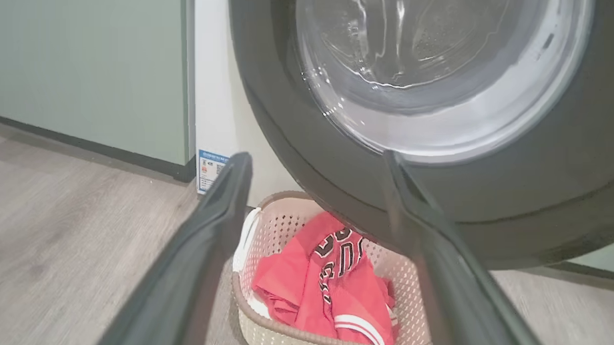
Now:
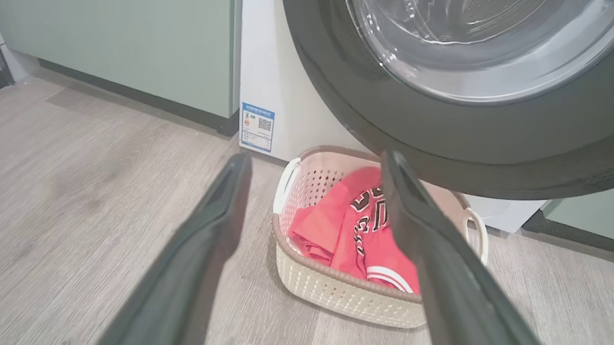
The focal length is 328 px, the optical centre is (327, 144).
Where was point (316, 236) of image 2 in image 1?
[280, 288]
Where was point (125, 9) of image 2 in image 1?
[69, 59]
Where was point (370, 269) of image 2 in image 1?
[338, 319]
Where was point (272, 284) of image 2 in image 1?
[237, 344]
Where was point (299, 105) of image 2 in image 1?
[258, 151]
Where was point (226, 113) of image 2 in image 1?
[182, 160]
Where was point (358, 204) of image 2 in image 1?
[322, 249]
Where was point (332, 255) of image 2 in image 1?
[297, 307]
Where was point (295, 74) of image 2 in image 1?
[251, 121]
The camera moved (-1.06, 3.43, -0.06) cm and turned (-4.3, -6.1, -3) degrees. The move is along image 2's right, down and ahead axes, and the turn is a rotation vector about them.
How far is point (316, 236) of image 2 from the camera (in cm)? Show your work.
Same point in image 1: (280, 288)
Lens distortion: small
Without the rotation = (280, 288) rotated by (4.3, 6.1, 3) degrees = (310, 257)
Disparity in y = 257 - 236 = 21 px
Pixels from centre = 257 - 144 = 113 px
Depth = (focal length * move down - pixels from centre * move ahead) / disparity = (328 * 3.43 - 113 * (-0.06)) / 21 = (1125.04 - (-6.78)) / 21 = 1131.82 / 21 = 53.9 cm
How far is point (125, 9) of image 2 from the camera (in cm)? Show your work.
Same point in image 1: (69, 59)
Lens distortion: too large to triangulate
Estimated depth: about 59.1 cm
